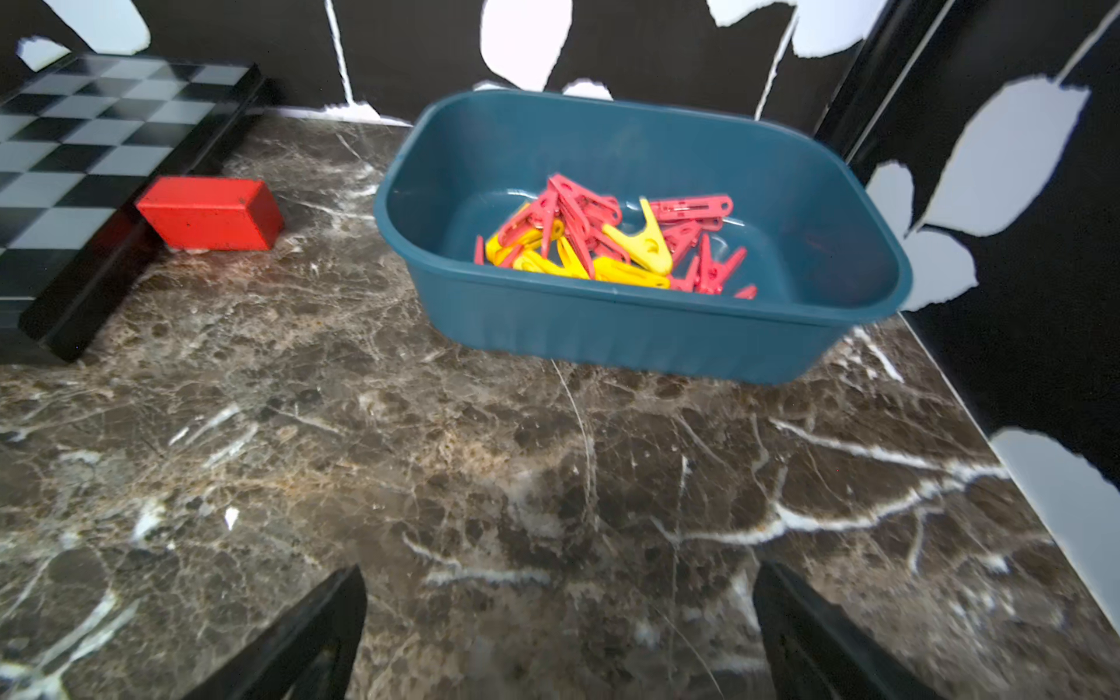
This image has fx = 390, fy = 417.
In the real world, the longest dimension of the teal storage box seen at (x=484, y=149) is about 9.5 inches.
In camera coordinates, the teal storage box seen at (x=484, y=149) has a depth of 10.5 inches.
